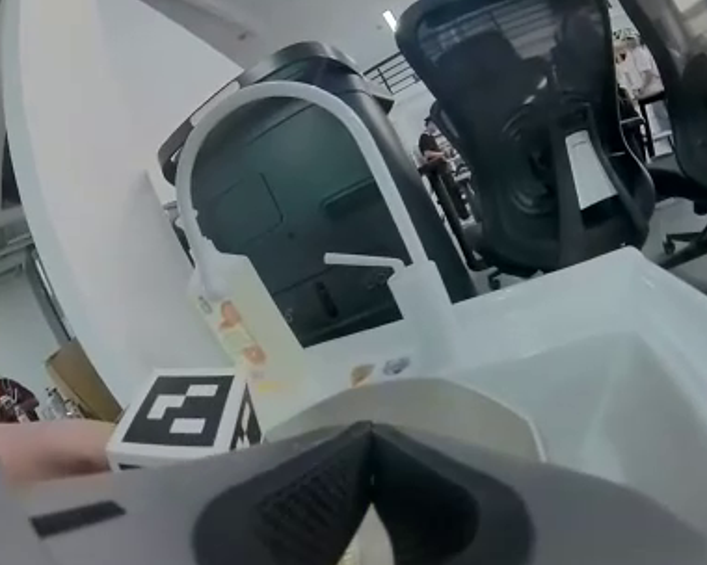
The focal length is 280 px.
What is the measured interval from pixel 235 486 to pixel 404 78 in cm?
609.9

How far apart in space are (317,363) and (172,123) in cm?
209.4

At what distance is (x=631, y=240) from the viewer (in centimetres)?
46.9

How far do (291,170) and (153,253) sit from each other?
12.91 inches

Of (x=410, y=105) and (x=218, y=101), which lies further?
(x=410, y=105)

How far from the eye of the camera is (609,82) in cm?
41.3

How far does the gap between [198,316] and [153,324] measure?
0.326 feet

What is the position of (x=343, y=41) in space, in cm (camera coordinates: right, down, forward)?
(-28.0, -446.9, 433.3)

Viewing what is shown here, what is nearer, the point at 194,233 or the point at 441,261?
the point at 194,233

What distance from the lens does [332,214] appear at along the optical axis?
0.55 metres

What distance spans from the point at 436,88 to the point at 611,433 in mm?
639

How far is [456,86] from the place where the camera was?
491mm

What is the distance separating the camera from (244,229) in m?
0.60

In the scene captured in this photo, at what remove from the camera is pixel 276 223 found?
575mm

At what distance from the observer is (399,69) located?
459.6cm

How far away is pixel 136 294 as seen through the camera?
0.47 m

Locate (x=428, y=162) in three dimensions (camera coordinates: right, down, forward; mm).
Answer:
(218, -358, 778)

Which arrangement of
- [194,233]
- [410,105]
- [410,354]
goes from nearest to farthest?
[194,233]
[410,354]
[410,105]

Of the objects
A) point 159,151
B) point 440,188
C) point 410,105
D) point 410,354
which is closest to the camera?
point 410,354

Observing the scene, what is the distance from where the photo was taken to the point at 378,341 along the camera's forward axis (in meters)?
0.41

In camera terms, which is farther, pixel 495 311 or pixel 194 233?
pixel 495 311

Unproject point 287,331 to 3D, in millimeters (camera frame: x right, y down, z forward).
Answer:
(-103, 76, 428)

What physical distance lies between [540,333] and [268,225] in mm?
525
